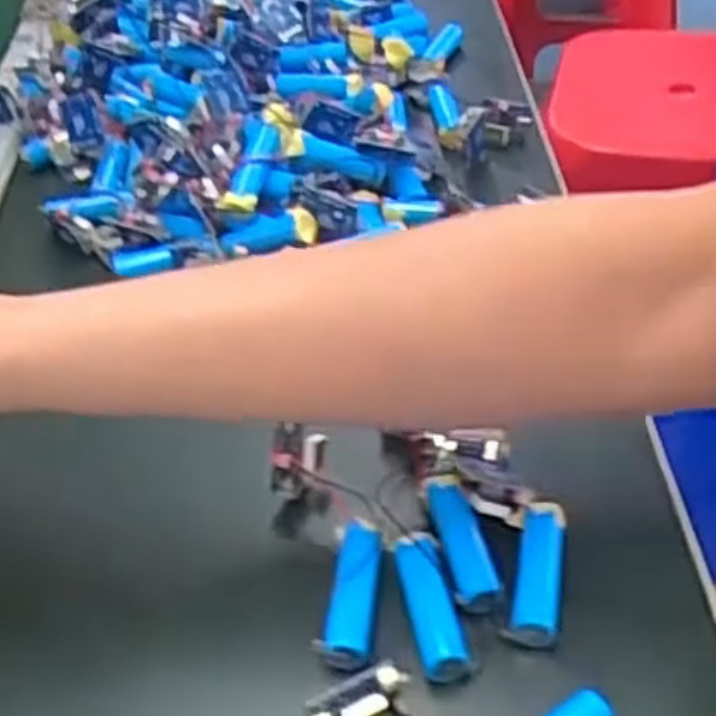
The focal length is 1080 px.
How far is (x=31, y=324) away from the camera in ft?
1.138

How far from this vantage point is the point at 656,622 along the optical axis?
0.367m

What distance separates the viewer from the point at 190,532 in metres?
0.432

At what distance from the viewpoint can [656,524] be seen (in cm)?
38.7

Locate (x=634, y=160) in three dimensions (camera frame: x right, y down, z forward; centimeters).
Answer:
(28.1, -20.1, 107.8)

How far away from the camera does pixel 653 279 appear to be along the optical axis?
0.316 m

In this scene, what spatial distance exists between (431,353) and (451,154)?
24.9 centimetres

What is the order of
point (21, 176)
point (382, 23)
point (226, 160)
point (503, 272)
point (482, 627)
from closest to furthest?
point (503, 272) < point (482, 627) < point (226, 160) < point (21, 176) < point (382, 23)

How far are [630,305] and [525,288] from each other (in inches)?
1.25

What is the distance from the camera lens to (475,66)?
2.230 ft

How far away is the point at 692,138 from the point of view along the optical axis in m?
1.141

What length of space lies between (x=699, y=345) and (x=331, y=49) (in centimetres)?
36.8

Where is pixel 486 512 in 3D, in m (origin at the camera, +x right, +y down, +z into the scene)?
(0.046, 0.055, 0.393)

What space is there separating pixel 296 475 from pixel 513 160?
0.811 feet

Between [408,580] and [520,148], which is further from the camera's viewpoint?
[520,148]

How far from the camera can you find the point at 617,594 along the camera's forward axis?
0.373 meters

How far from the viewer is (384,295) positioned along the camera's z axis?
340 mm

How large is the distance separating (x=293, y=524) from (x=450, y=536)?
7.0cm

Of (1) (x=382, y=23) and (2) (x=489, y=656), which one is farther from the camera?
(1) (x=382, y=23)

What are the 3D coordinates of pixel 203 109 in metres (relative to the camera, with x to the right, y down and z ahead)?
(-0.080, -0.130, 0.555)

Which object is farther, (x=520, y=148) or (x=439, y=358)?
(x=520, y=148)

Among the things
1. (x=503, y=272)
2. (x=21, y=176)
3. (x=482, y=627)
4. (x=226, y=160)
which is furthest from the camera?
(x=21, y=176)

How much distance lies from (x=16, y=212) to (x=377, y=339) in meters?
0.333
